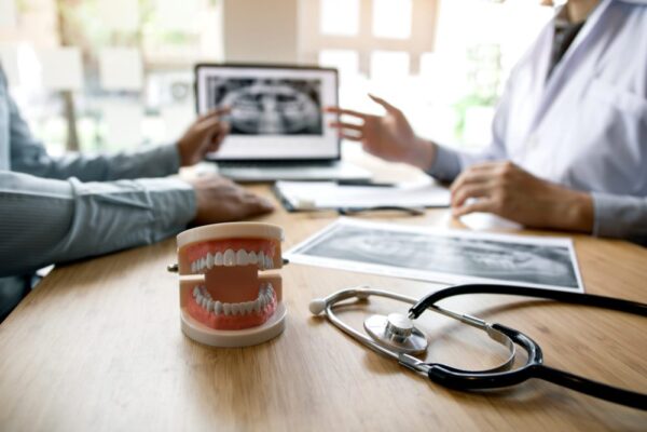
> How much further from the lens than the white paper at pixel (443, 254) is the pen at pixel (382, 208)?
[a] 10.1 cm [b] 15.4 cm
[b]
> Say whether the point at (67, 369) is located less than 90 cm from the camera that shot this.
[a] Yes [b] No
[a]
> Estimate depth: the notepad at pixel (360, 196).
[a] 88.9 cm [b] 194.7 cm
[a]
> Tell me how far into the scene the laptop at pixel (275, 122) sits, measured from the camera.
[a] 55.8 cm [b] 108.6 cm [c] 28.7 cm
[b]
